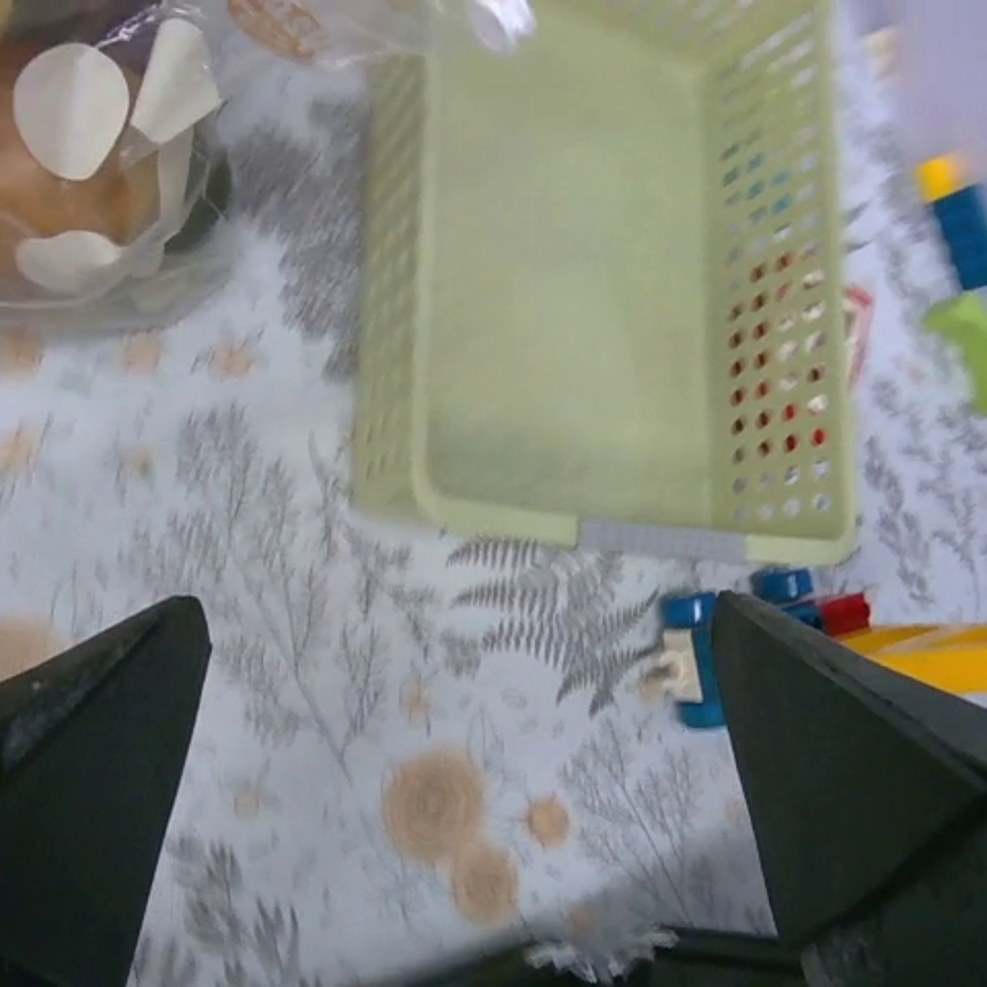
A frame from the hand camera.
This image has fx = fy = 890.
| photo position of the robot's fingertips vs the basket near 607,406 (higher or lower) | Lower. |
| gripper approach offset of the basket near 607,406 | 23.2 cm. |
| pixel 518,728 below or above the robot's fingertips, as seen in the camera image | Below. |
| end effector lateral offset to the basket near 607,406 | Right 7.2 cm. |
